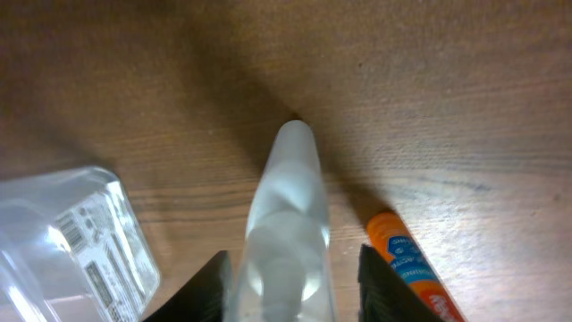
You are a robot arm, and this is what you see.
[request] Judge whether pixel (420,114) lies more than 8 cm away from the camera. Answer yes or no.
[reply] Yes.
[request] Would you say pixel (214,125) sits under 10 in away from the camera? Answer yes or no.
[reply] Yes.
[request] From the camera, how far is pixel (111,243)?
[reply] 18.4 cm, roughly.
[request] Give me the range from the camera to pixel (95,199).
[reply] Looks like 18.1 cm.
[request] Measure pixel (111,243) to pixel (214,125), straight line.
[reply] Around 10.0 cm, point to point.
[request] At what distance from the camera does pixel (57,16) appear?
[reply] Approximately 18.0 cm.
